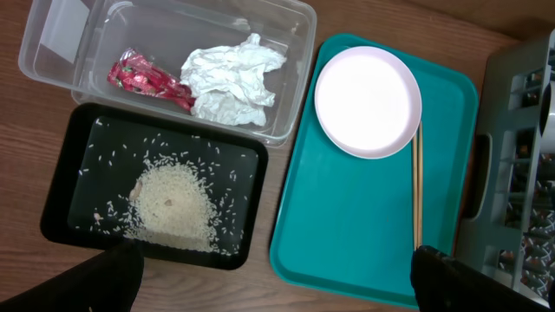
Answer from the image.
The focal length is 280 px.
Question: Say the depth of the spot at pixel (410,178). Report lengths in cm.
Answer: 48.6 cm

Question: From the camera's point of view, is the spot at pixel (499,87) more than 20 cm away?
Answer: yes

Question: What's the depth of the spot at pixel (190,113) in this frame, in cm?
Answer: 42.5 cm

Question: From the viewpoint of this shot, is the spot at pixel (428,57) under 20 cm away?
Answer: no

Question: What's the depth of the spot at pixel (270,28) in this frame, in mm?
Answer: 445 mm

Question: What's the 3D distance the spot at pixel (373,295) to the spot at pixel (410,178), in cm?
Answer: 20.6 cm

